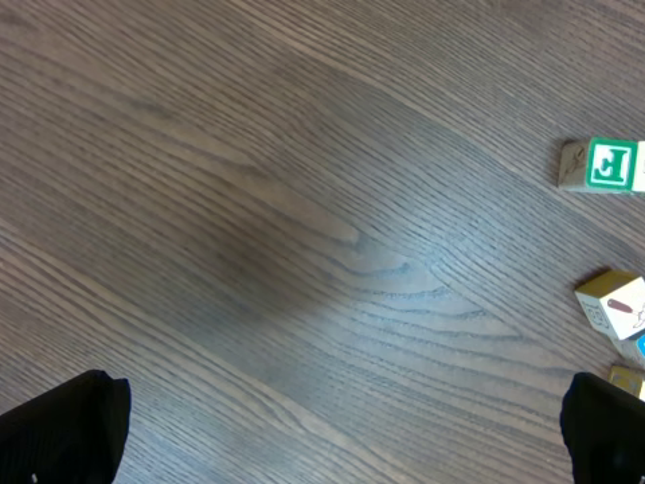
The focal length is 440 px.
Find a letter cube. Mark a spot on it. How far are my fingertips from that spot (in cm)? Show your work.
Where the fingertips would meet: pixel (325, 397), depth ≈ 9.5 cm
Letter cube: pixel (616, 297), depth ≈ 27.0 cm
Ahead = object depth − fingertip depth = 27.0 − 9.5 = 17.5 cm
Right of the fingertips ≈ 17.9 cm
Down from the fingertips ≈ 0.0 cm
Total distance = √(ahead² + right² + down²) = √(17.5² + 17.9² + 0.0²) = 25.0 cm
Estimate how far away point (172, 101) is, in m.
0.29
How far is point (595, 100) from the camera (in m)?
0.29
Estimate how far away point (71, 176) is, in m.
0.29
